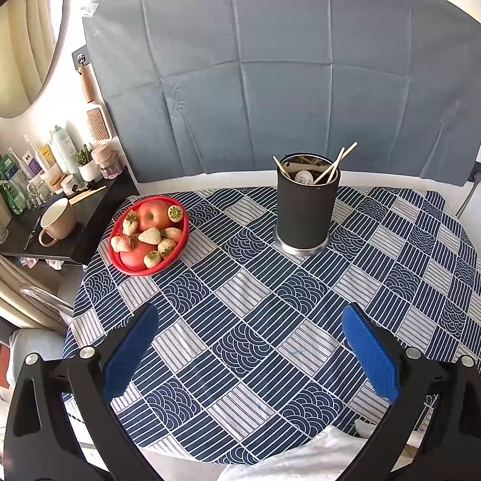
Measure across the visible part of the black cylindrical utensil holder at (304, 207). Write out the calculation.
Actual span ≈ 9.7 cm
Opposite edges: (277, 210), (332, 212)
Apparent span = √((332 - 277)² + (212 - 210)²) = 55 px
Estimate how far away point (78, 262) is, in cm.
42.3
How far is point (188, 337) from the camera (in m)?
0.346
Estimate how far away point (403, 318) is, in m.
0.324
